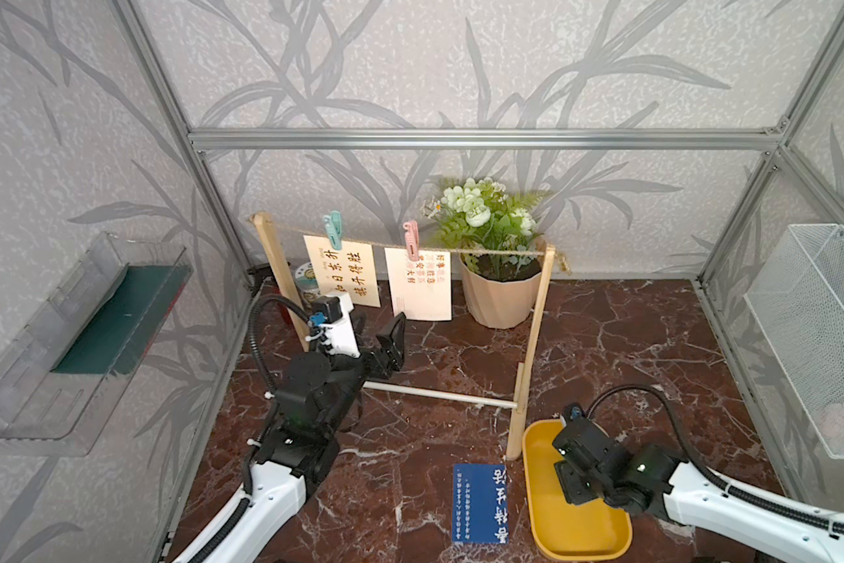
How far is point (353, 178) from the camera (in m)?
1.05
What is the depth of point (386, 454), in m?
0.93
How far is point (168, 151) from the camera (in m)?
0.93
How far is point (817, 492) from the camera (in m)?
0.90
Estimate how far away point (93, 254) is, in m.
0.73
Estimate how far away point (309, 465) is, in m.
0.57
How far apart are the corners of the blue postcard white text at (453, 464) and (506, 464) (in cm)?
10.2
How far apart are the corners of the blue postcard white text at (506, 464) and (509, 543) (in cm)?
13.6
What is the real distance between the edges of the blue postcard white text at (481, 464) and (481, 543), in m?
0.14
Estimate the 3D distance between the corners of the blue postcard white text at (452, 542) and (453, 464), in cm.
13.6
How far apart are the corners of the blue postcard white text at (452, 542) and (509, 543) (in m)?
0.10
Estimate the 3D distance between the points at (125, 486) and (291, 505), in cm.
47.0
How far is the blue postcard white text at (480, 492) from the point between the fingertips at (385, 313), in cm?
38.6
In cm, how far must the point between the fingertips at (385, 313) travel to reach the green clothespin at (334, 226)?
16.2
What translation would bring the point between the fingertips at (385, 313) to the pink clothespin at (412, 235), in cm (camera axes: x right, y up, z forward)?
5.4, 10.2, -11.2
